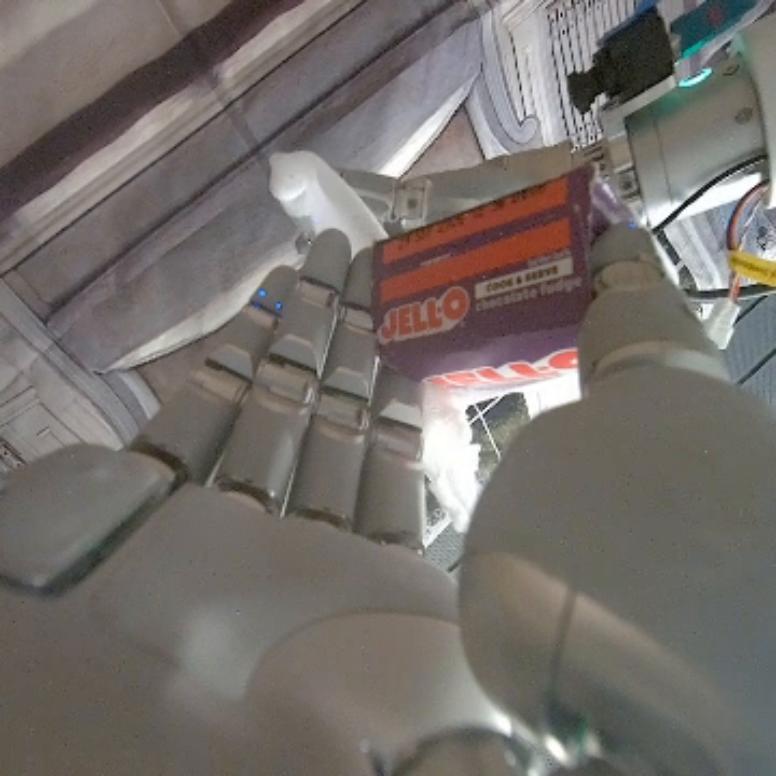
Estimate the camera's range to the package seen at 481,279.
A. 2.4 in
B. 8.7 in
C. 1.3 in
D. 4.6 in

D

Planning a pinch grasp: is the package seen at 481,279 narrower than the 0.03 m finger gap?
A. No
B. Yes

A

